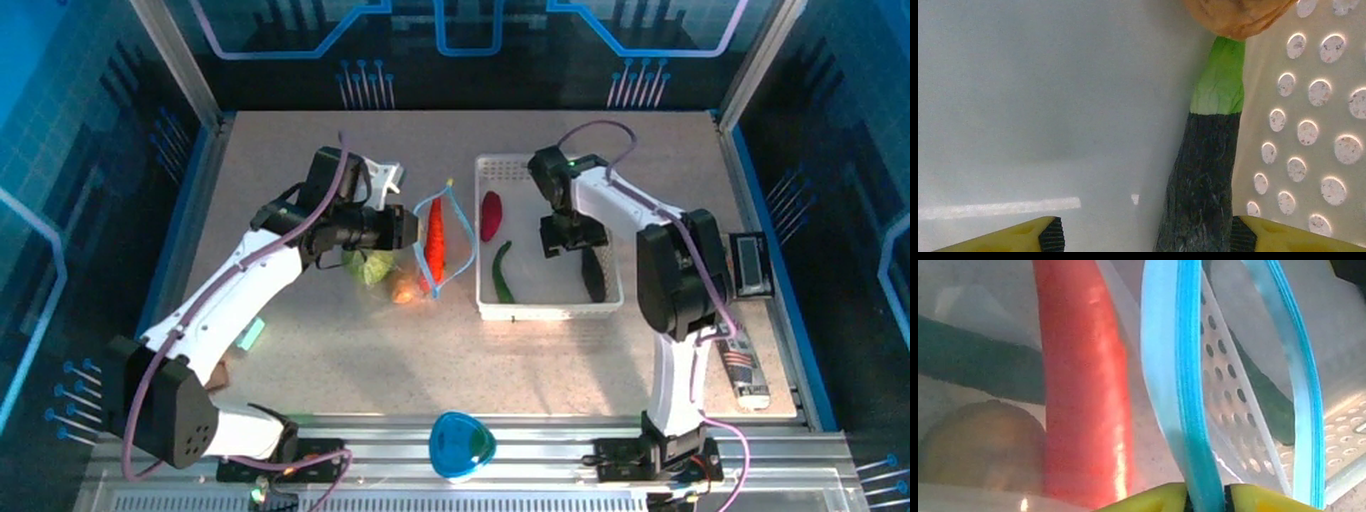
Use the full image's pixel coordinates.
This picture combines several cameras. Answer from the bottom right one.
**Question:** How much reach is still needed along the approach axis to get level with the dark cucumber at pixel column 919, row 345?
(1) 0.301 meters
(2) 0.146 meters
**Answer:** (2) 0.146 meters

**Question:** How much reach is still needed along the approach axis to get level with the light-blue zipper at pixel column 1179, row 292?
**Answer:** 0.019 meters

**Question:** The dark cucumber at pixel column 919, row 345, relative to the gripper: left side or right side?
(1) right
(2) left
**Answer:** (2) left

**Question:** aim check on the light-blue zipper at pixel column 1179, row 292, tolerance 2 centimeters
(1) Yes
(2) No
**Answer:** (2) No

